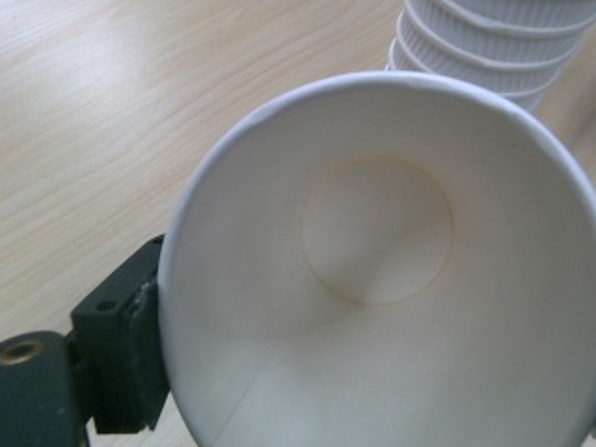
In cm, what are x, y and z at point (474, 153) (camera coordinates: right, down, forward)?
(3.6, -1.4, 8.1)

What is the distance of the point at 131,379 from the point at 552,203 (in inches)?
3.16

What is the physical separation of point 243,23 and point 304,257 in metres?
0.283

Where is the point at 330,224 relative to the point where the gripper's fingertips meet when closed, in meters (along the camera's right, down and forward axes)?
(-0.006, -0.006, 0.007)

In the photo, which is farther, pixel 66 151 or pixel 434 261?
pixel 66 151

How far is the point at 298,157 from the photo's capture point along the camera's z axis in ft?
0.294

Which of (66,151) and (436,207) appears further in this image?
(66,151)

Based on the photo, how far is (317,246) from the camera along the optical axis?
122 mm

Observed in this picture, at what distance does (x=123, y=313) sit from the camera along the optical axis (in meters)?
0.067

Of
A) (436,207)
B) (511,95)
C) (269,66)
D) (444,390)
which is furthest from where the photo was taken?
(269,66)

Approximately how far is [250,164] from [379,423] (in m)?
0.062

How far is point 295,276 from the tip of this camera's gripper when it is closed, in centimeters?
1.9

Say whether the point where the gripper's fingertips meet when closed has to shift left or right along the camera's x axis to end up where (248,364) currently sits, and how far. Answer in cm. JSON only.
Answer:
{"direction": "left", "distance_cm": 2.6}

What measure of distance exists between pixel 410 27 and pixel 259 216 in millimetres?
128

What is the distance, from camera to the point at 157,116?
274mm

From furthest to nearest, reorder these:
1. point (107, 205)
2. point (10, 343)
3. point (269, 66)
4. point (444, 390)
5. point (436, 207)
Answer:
point (269, 66) > point (107, 205) > point (436, 207) > point (444, 390) > point (10, 343)

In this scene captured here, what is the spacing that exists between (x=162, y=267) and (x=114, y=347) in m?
0.016

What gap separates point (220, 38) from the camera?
324 millimetres

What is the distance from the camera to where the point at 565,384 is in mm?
70

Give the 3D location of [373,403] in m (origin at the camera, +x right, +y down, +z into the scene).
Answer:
(0.017, 0.041, 0.091)

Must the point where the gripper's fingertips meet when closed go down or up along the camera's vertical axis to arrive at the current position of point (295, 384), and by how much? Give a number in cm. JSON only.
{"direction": "down", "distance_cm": 3.1}

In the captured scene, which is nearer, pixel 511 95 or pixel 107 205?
pixel 511 95

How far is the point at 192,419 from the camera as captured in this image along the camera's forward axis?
76 mm

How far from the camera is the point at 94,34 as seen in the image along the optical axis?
31.6 cm

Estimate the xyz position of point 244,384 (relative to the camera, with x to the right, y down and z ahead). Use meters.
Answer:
(-0.011, 0.035, 0.088)

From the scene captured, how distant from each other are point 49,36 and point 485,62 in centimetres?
31.6

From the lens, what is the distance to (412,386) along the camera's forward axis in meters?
0.092
